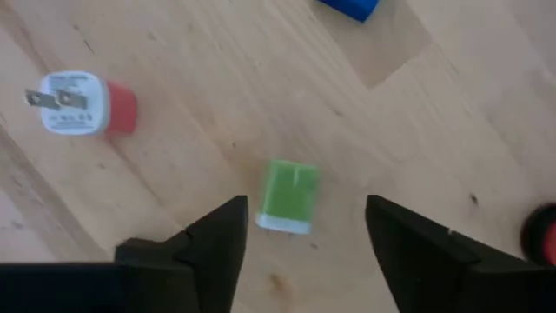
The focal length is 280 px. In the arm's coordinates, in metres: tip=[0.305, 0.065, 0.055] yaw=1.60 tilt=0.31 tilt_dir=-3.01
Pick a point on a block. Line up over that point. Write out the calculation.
Block: at (284, 216)
Where the gripper would land: (302, 189)
Error right in the picture ≈ -0.008 m
Error up in the picture ≈ -0.014 m
Picture right, in the arm's axes = (cos(yaw), sin(yaw)) = (cos(1.60), sin(1.60)) = (-0.029, 1.000)
Picture up, in the arm's axes = (-sin(yaw), cos(yaw)) = (-1.000, -0.029)
Move = error right × picture right + error up × picture up = -0.008 × (-0.029, 1.000) + (-0.014) × (-1.000, -0.029) = (0.014, -0.008) m
New position = tip + move = (0.305, 0.065) + (0.014, -0.008) = (0.319, 0.057) m
Length of the move = √(0.014² + (-0.008)²) = 0.016 m
Already lined up (within 0.02 m)? 0.016 < 0.02, so yes
